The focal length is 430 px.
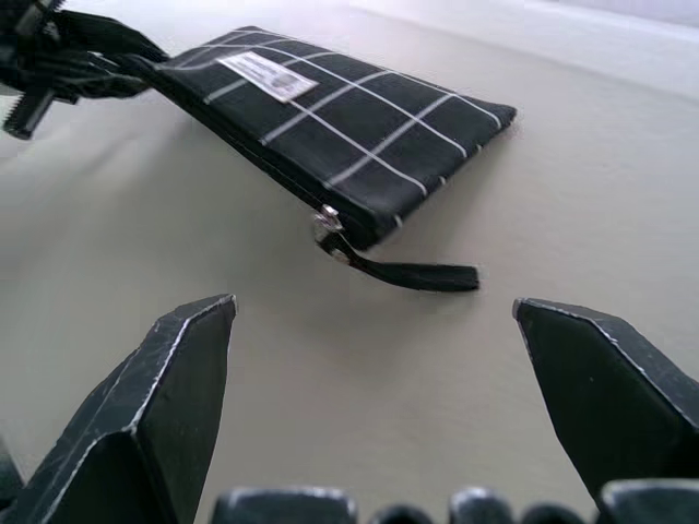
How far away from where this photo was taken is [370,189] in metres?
0.17

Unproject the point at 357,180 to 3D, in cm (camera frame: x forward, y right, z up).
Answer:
(17.7, 0.6, 3.3)

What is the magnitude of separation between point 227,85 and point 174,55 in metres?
0.14

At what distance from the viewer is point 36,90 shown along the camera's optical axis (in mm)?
247

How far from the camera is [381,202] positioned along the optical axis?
0.17 meters

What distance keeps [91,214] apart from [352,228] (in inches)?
7.13

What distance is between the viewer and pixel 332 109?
21.2 centimetres

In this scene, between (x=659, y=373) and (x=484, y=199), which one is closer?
(x=659, y=373)

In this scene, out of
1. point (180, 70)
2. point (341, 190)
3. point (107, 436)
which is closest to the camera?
point (107, 436)

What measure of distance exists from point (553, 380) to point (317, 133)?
152 mm

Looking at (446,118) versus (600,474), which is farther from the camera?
(446,118)

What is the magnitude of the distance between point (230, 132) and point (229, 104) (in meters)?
0.02

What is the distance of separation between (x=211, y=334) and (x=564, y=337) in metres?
0.07

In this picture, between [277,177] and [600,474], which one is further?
[277,177]

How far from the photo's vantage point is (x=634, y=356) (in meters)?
0.07

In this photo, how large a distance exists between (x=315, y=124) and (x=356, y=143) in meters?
0.02

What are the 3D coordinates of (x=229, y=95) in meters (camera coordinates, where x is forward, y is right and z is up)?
(0.217, -0.058, 0.084)

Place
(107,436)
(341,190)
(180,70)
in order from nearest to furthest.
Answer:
(107,436) < (341,190) < (180,70)

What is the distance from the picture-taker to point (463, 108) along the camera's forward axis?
0.716 ft

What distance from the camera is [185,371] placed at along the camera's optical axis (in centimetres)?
6.8

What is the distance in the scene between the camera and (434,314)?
6.89 inches

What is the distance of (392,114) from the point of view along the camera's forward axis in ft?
0.69

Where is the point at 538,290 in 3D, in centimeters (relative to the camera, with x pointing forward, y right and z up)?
(16.9, 7.7, -1.1)
